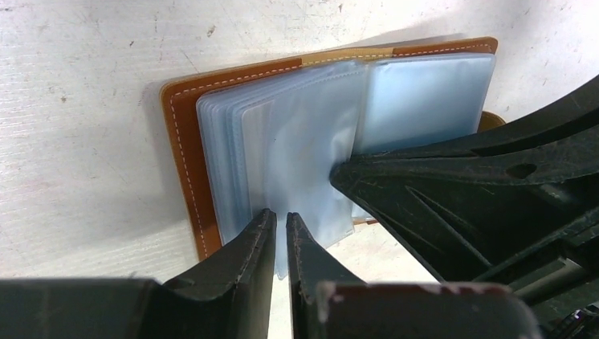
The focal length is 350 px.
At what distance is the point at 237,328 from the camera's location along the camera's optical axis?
0.222 ft

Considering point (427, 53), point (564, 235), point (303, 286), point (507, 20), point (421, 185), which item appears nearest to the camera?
point (303, 286)

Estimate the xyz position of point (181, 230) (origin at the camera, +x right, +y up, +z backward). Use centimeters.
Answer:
(-5.3, -2.8, -15.4)

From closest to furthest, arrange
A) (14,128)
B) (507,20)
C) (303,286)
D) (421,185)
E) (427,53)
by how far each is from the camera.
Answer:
(303,286), (14,128), (421,185), (427,53), (507,20)

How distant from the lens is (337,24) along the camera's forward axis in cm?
14.5

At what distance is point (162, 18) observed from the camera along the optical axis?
11.1cm

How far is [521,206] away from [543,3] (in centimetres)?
14.4

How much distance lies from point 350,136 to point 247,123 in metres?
0.058

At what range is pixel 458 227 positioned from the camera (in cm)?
15.2

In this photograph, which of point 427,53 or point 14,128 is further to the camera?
point 427,53

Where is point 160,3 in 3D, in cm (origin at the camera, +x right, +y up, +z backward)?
(-4.4, 5.2, -10.9)

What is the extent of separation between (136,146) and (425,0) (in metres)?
0.141

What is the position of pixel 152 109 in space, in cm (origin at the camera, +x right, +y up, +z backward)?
(-5.3, 2.1, -12.3)

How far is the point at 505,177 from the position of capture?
12.9cm

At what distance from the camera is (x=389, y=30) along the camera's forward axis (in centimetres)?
16.0

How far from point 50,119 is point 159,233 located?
6.2cm

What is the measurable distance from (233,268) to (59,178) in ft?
0.257

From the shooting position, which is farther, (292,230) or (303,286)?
(292,230)

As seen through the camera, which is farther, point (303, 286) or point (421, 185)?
point (421, 185)

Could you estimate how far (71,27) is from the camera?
100 mm

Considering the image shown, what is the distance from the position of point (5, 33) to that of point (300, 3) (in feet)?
0.308

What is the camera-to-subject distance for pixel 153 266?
0.510 feet

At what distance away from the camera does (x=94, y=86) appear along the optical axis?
110mm
